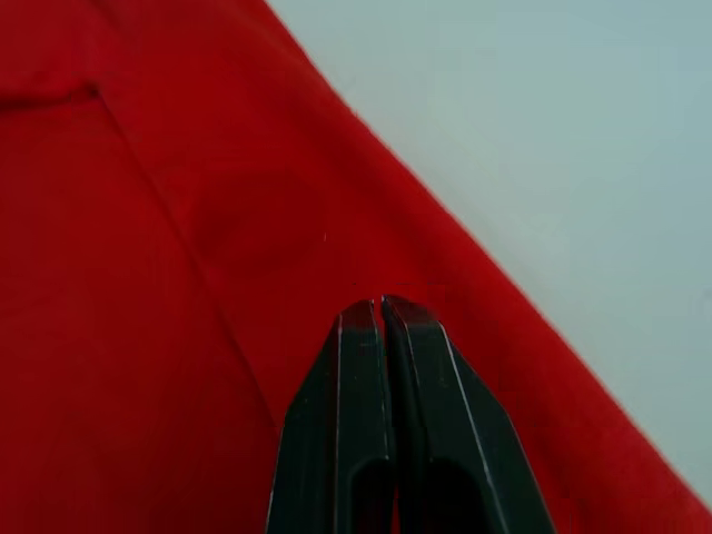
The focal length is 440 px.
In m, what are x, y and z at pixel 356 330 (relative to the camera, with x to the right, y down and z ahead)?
(0.000, 0.011, 0.073)

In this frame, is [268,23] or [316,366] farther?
[268,23]

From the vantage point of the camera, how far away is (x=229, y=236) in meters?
0.123

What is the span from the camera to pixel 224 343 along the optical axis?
10.9 centimetres

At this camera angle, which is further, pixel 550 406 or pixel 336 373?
pixel 550 406

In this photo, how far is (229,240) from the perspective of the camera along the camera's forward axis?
0.122 metres

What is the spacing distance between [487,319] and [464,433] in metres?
0.050

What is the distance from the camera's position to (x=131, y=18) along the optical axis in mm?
176

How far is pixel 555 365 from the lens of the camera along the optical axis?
98 mm

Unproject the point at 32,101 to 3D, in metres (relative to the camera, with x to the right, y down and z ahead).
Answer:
(-0.116, -0.058, 0.154)

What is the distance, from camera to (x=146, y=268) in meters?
0.122

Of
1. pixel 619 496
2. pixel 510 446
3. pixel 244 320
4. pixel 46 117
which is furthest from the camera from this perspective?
pixel 46 117

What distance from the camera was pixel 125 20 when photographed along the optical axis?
17.5 cm

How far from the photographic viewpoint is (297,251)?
12.0 centimetres

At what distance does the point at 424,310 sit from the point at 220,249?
0.066 metres

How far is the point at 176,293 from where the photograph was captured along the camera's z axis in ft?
0.384

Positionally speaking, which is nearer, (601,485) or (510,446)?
(510,446)

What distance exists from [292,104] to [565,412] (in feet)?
0.420

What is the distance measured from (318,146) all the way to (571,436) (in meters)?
0.107

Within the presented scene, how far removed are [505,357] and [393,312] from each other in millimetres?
34

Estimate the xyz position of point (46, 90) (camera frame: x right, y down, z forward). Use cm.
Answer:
(-11.2, -6.2, 15.5)

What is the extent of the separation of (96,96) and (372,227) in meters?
0.122

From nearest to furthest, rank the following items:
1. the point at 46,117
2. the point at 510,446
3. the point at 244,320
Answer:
the point at 510,446 < the point at 244,320 < the point at 46,117
